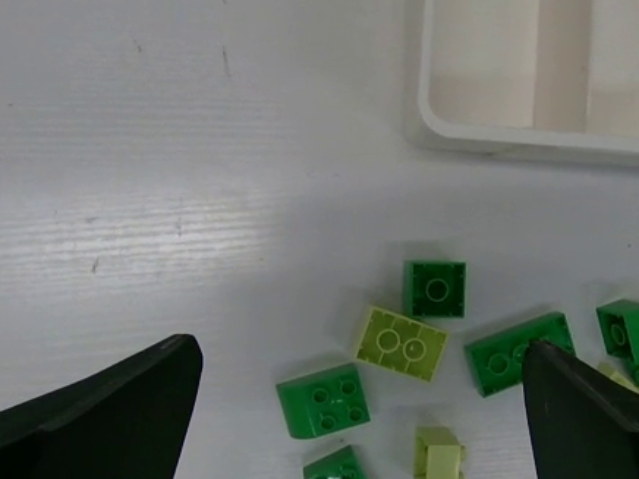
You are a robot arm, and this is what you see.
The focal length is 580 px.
Prompt: Could you estimate how far the tray at x=493, y=128 is from the camera?
A. 24.4 centimetres
B. 50.0 centimetres
C. 102.5 centimetres
D. 210.2 centimetres
Response: A. 24.4 centimetres

Prompt: Where along the depth axis is the spot at pixel x=270, y=314, counting from the camera?
A. 22.7 centimetres
B. 33.1 centimetres
C. 48.4 centimetres
Response: B. 33.1 centimetres

Prompt: How far away from the viewer does the spot at pixel x=207, y=276 sit?
A. 32.9 centimetres
B. 52.0 centimetres
Response: A. 32.9 centimetres

